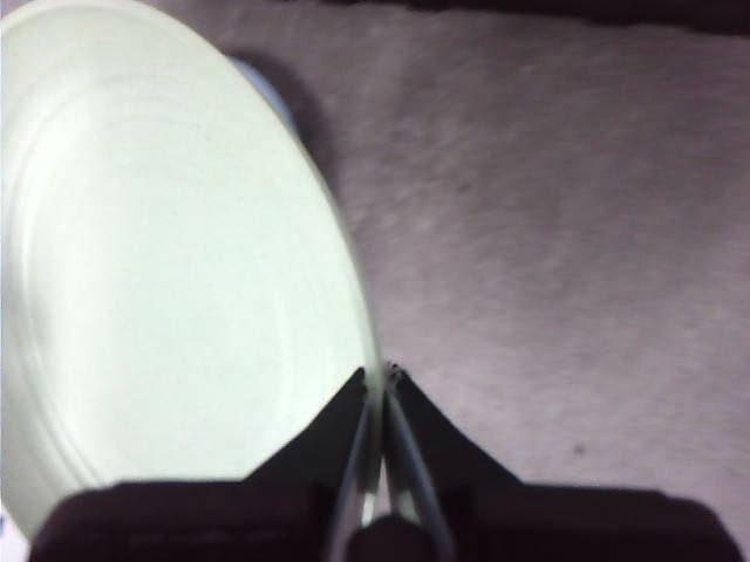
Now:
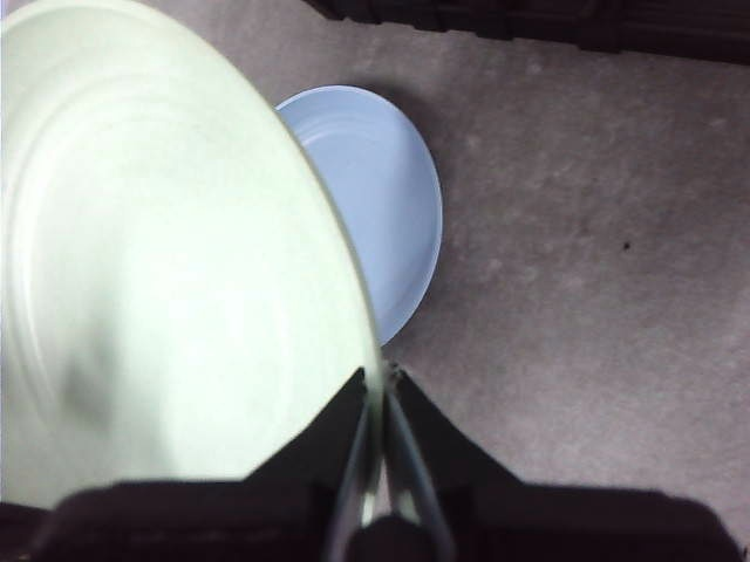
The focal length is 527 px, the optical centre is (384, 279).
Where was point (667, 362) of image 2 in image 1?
[501, 287]
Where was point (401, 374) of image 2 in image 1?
on the gripper
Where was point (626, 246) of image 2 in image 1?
[463, 188]
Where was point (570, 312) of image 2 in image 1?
[422, 252]
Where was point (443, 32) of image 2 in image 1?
[293, 2]
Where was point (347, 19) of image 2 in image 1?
out of view
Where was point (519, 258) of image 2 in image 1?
[377, 208]
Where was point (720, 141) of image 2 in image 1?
[529, 85]
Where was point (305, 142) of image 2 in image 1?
hidden
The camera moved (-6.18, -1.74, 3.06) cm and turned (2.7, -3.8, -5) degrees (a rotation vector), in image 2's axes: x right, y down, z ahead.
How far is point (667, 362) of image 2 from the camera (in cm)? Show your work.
Match in image 1: (501, 287)
Lens distortion: small
Corrected for the turn = (501, 287) rotated by (-2.7, 3.8, 5) degrees = (536, 324)
Shift in x = 536 − 667 = -131 px
Pixels from centre = 536 − 384 = 152 px
Depth = (focal length × move right − pixels from centre × move ahead) ÷ shift = (527 × (-6.18) − 152 × 3.06) ÷ (-131) = (-3256.86 − 465.12) ÷ (-131) = -3721.98 ÷ (-131) = 28.4 cm
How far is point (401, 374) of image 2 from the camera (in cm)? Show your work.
Match in image 1: it moves with the camera, so can't triangulate
Depth ≈ 12.6 cm
